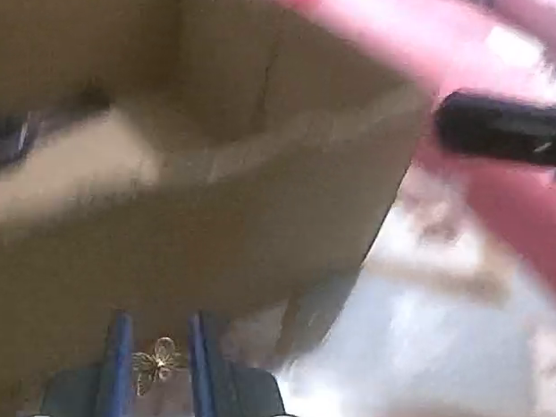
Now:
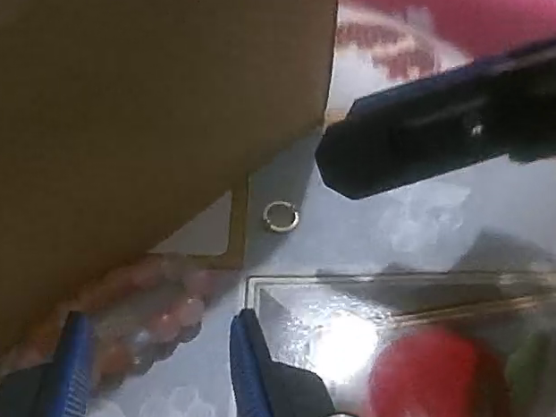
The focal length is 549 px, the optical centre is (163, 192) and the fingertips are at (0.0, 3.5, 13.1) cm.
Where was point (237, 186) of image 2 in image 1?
[292, 300]
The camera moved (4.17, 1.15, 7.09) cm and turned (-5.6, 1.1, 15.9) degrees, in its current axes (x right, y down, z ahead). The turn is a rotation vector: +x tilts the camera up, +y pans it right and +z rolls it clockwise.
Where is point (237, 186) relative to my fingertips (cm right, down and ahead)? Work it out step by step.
Match in image 1: (292, 300)
Lens distortion: too large to triangulate
Depth by eye ≈ 20.4 cm
Right of the camera = (x - centre x) × depth / focal length = (237 - 163) × 20.4 / 549 = 2.7 cm
Down from the camera = (y - centre y) × depth / focal length = (186 - 192) × 20.4 / 549 = -0.2 cm
Offset = (right, down, depth) - fingertips = (2.7, -0.2, 20.4) - (0.0, 3.5, 13.1) = (2.7, -3.7, 7.3) cm
Between the fingers? no
